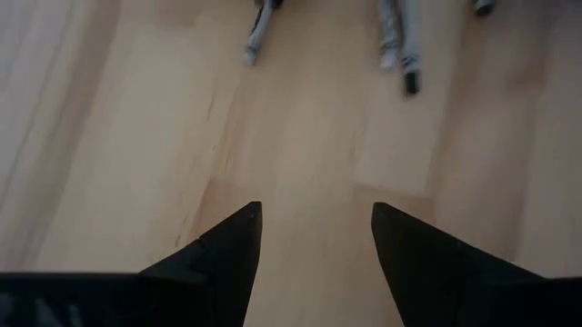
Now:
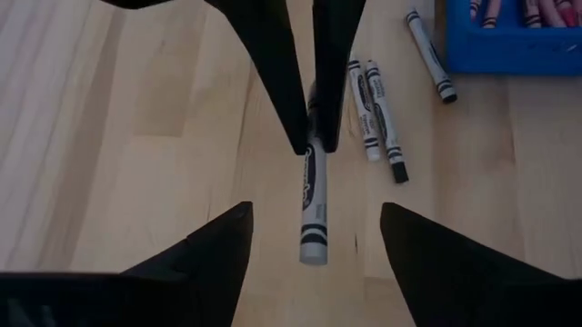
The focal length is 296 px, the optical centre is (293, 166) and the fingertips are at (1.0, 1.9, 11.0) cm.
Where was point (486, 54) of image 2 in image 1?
out of view
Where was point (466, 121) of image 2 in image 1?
[499, 37]
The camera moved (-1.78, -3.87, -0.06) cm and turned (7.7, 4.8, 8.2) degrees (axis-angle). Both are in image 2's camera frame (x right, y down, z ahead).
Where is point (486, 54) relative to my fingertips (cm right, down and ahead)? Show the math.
Match in image 1: out of view, so can't triangulate
Depth ≈ 17.3 cm
Right of the camera = (x − centre x) × depth ÷ focal length = (486 − 293) × 17.3 ÷ 296 = 11.3 cm
Down from the camera = (y − centre y) × depth ÷ focal length = (54 − 166) × 17.3 ÷ 296 = -6.5 cm
Offset = (right, down, depth) − fingertips = (11.3, -6.5, 17.3) − (1.0, 1.9, 11.0) = (10.3, -8.4, 6.3) cm
Between the fingers? no
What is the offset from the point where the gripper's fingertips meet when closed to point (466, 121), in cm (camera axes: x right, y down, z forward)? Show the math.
Match in image 1: (499, 37)
Lens distortion: small
Corrected for the turn = (499, 37) rotated by (-7.7, -4.8, -8.2) degrees = (440, 64)
Disparity in y = 64 − 121 = -57 px
Pixels from centre = 64 − 166 = -102 px
Depth = (focal length × move down − pixels from centre × move ahead) ÷ disparity = (296 × (-3.87) − (-102) × (-0.06)) ÷ (-57) = (-1145.52 − 6.12) ÷ (-57) = -1151.64 ÷ (-57) = 20.2 cm
Right of the camera ≈ 12.0 cm
Down from the camera ≈ -3.1 cm
Offset = (right, down, depth) − fingertips = (12.0, -3.1, 20.2) − (1.0, 1.9, 11.0) = (11.0, -5.0, 9.2) cm
Between the fingers? no
